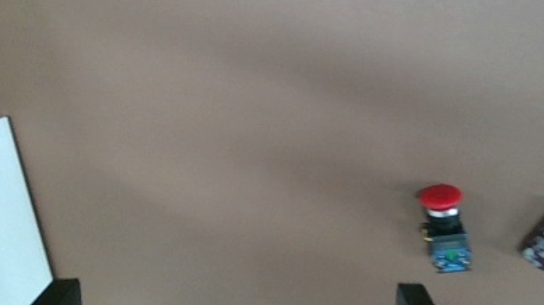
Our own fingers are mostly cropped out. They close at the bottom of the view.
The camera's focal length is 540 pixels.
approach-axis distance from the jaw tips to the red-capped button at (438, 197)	33.1 cm
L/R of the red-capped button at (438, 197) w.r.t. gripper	right
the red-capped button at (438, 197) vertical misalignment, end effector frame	6.9 cm down
